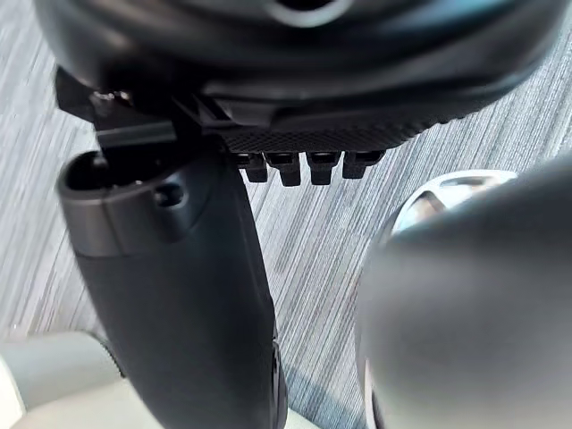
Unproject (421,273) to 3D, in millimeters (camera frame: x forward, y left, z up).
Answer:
(131, -62, -27)

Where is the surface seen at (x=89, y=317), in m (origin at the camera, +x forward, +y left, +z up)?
(0.893, 0.674, -0.331)

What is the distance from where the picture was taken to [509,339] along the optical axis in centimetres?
11.2

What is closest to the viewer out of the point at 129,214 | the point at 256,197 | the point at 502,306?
the point at 129,214

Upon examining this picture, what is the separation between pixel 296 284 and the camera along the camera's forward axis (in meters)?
0.636

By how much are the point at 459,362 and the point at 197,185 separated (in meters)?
0.108

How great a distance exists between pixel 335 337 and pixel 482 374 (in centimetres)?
52.3

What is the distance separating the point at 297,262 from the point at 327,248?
0.081m

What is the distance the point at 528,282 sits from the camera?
0.381 ft

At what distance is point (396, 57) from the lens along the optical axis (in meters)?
0.042

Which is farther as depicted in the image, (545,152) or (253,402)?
(545,152)

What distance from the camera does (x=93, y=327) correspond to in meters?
0.881

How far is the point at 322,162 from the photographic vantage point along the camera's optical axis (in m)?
0.119

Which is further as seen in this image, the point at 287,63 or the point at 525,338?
the point at 525,338

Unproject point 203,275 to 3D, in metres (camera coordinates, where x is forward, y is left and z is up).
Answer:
(0.047, 0.016, -0.010)

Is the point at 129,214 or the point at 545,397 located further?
the point at 545,397

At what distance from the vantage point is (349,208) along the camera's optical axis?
612 millimetres

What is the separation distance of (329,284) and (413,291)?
1.626 feet

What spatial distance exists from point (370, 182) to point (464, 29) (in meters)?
0.586

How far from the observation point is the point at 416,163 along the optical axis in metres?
0.576

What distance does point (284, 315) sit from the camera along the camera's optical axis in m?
0.639

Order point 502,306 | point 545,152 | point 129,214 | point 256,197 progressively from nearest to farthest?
point 129,214 < point 502,306 < point 545,152 < point 256,197
